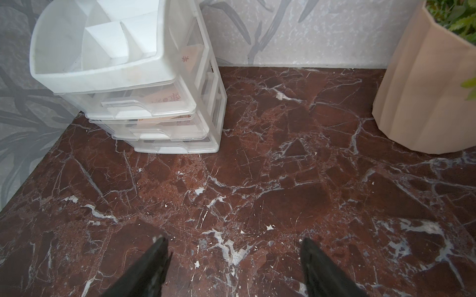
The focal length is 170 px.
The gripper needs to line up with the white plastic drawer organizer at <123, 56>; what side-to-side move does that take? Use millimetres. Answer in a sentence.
The lateral shift required before the jaws line up with the white plastic drawer organizer at <123, 56> is 176 mm to the left.

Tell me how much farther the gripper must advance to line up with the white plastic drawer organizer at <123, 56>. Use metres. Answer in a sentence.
The forward distance from the fingertips along the gripper's axis to the white plastic drawer organizer at <123, 56> is 0.234 m.

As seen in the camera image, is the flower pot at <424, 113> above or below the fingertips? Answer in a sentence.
The flower pot at <424, 113> appears above the fingertips in the camera image.

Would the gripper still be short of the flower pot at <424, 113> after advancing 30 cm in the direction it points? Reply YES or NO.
NO

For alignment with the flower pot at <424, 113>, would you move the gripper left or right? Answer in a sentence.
In this image, the flower pot at <424, 113> sits on the gripper's right.

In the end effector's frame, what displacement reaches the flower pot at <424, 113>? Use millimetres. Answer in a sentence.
The fingertips will meet the flower pot at <424, 113> after a gripper-frame move of 274 mm to the right, 23 mm up and 176 mm forward.

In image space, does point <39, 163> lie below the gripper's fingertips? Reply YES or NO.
NO.

